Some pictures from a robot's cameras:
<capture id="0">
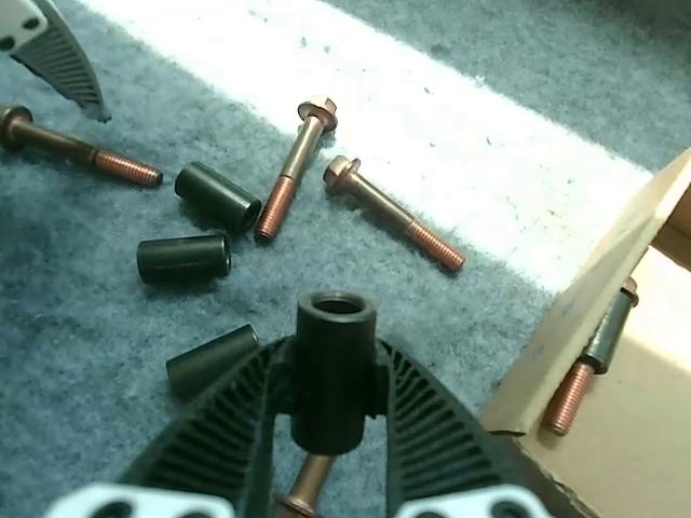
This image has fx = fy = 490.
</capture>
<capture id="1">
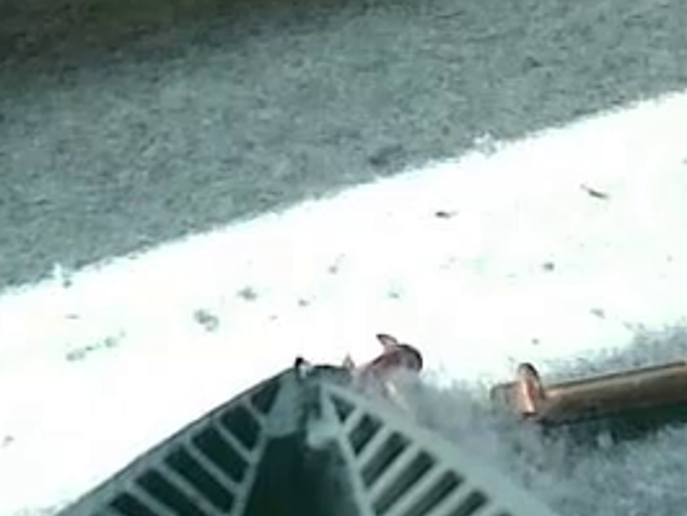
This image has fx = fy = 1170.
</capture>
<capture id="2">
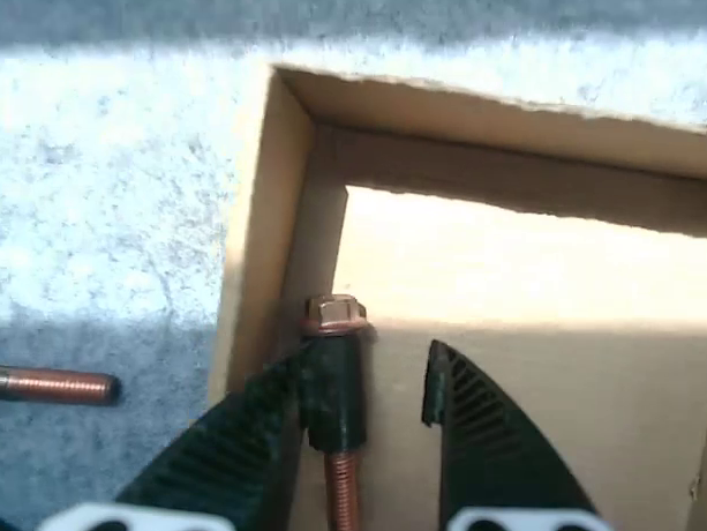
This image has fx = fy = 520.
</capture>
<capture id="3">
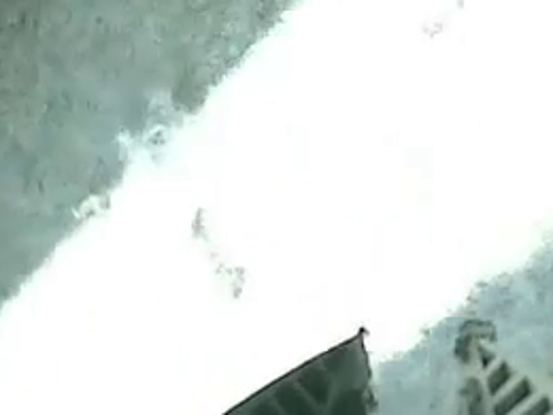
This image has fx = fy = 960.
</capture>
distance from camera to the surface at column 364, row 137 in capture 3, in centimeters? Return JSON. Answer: {"estimate_cm": 23.5}
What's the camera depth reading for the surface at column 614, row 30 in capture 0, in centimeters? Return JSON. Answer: {"estimate_cm": 29.3}
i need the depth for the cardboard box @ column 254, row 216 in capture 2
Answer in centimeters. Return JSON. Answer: {"estimate_cm": 11.7}
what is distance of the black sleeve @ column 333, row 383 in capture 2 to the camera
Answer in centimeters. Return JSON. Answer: {"estimate_cm": 14.1}
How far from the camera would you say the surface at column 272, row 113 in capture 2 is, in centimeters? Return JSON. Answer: {"estimate_cm": 11.6}
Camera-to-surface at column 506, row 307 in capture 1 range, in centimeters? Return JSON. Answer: {"estimate_cm": 29.7}
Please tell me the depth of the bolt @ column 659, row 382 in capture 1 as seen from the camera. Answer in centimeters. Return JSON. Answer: {"estimate_cm": 26.4}
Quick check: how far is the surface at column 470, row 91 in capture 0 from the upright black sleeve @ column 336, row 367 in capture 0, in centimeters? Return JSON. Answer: {"estimate_cm": 19.9}
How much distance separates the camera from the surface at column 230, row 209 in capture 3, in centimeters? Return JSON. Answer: {"estimate_cm": 25.4}
